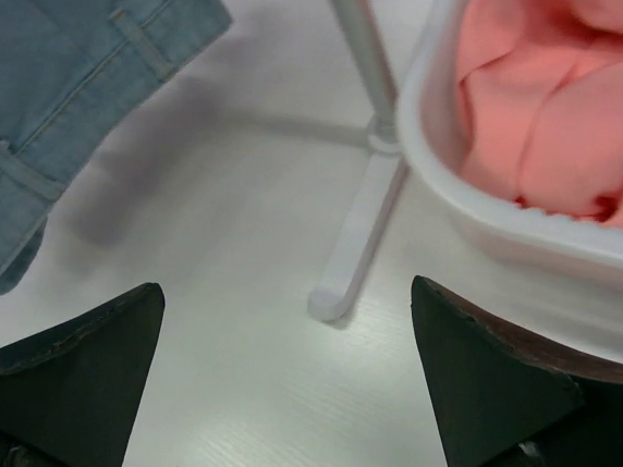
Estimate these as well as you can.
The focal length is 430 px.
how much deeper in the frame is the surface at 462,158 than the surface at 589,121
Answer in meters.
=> 0.068
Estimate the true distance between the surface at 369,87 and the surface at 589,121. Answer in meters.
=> 0.149
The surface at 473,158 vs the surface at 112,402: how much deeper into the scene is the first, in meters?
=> 0.190
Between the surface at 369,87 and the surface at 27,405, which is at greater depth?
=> surface at 369,87
